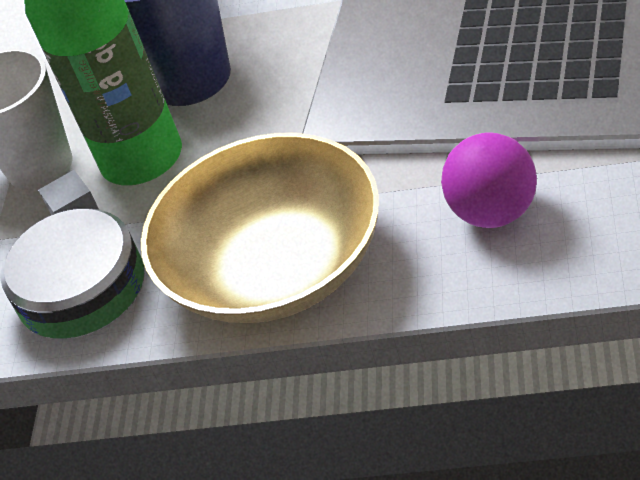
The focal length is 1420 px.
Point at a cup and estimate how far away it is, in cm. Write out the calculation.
Location: (30, 123)
Edges: (36, 53), (36, 189)
Size in the image = 189 - 53 = 136 px
Actual size ~ 9.4 cm
Depth = focal length * actual size / size in the image = 1420 * 9.4 / 136 = 98.1 cm
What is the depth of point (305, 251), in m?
0.876
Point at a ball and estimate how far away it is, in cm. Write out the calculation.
Location: (489, 180)
Edges: (441, 180), (536, 180)
Size in the image = 536 - 441 = 95 px
Actual size ~ 5.5 cm
Depth = focal length * actual size / size in the image = 1420 * 5.5 / 95 = 82.2 cm
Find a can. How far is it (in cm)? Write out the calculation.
Location: (73, 273)
Edges: (11, 304), (134, 243)
Size in the image = sqrt((134 - 11)**2 + (304 - 243)**2) = 137 px
Actual size ~ 8.3 cm
Depth = focal length * actual size / size in the image = 1420 * 8.3 / 137 = 86.0 cm
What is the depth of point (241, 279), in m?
0.872
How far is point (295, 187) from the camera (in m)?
0.902
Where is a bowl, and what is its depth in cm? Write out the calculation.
Location: (261, 227)
Edges: (143, 258), (377, 200)
Size in the image = sqrt((377 - 143)**2 + (258 - 200)**2) = 241 px
Actual size ~ 14.4 cm
Depth = focal length * actual size / size in the image = 1420 * 14.4 / 241 = 84.8 cm
